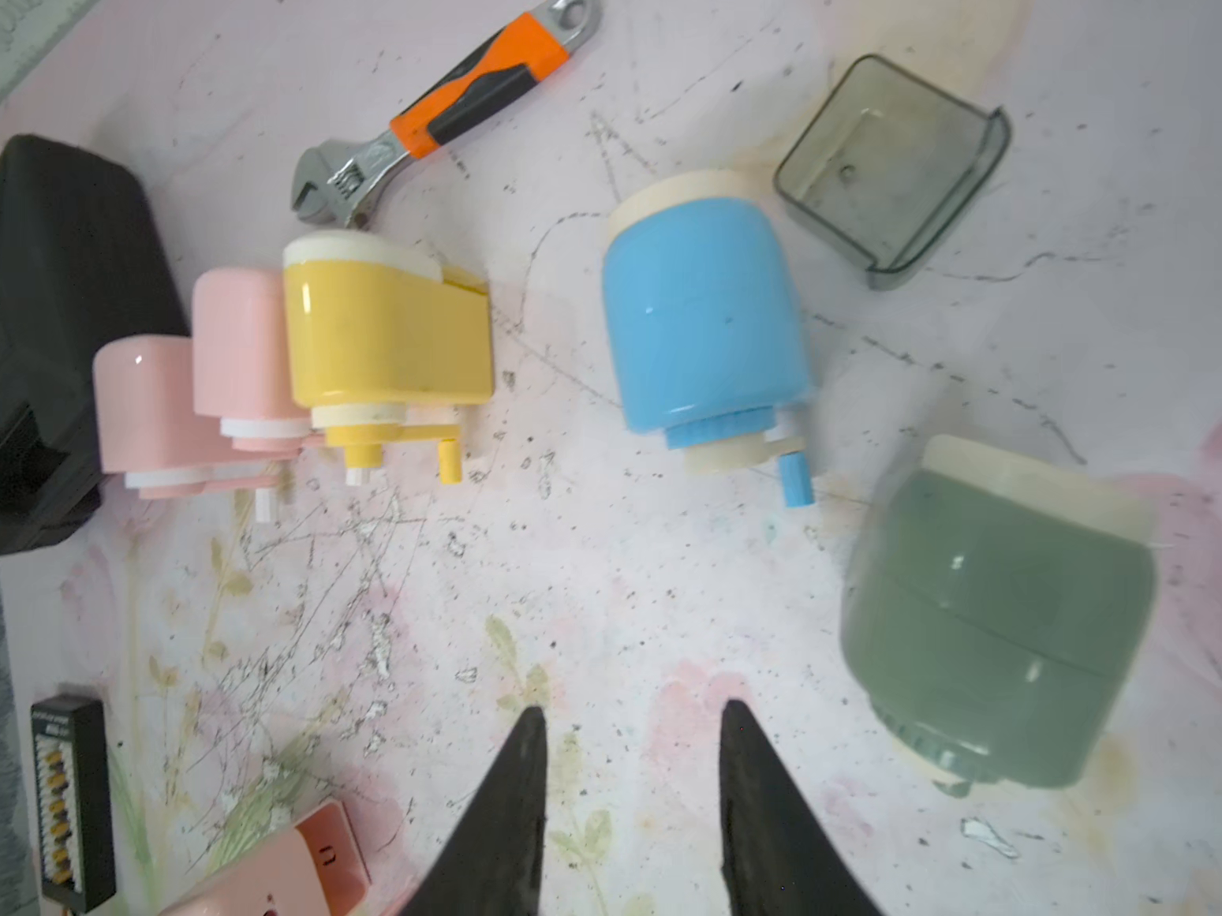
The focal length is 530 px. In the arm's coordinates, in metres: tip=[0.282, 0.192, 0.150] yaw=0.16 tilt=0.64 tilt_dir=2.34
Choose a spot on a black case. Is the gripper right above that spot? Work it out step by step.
Black case: pixel (52, 276)
Going straight down, the gripper lands at: (758, 580)
Error right in the picture ≈ -0.400 m
Error up in the picture ≈ 0.146 m
Picture right, in the arm's axes = (cos(yaw), sin(yaw)) = (cos(0.16), sin(0.16)) = (0.987, 0.159)
Picture up, in the arm's axes = (-sin(yaw), cos(yaw)) = (-0.159, 0.987)
Move = error right × picture right + error up × picture up = -0.400 × (0.987, 0.159) + 0.146 × (-0.159, 0.987) = (-0.418, 0.081) m
Target = tip + move = (0.282, 0.192) + (-0.418, 0.081) = (-0.136, 0.273) m
Length of the move = √((-0.418)² + 0.081²) = 0.426 m
Lined up (within 0.02 m)? 0.426 ≥ 0.02, so no
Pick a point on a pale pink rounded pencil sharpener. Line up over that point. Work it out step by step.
Pale pink rounded pencil sharpener: pixel (241, 372)
Going straight down, the gripper lands at: (758, 580)
Error right in the picture ≈ -0.205 m
Error up in the picture ≈ 0.081 m
Picture right, in the arm's axes = (cos(yaw), sin(yaw)) = (cos(0.16), sin(0.16)) = (0.987, 0.159)
Picture up, in the arm's axes = (-sin(yaw), cos(yaw)) = (-0.159, 0.987)
Move = error right × picture right + error up × picture up = -0.205 × (0.987, 0.159) + 0.081 × (-0.159, 0.987) = (-0.215, 0.047) m
Target = tip + move = (0.282, 0.192) + (-0.215, 0.047) = (0.067, 0.239) m
Length of the move = √((-0.215)² + 0.047²) = 0.220 m
Lined up to begin with (within 0.02 m)? 0.220 ≥ 0.02, so no
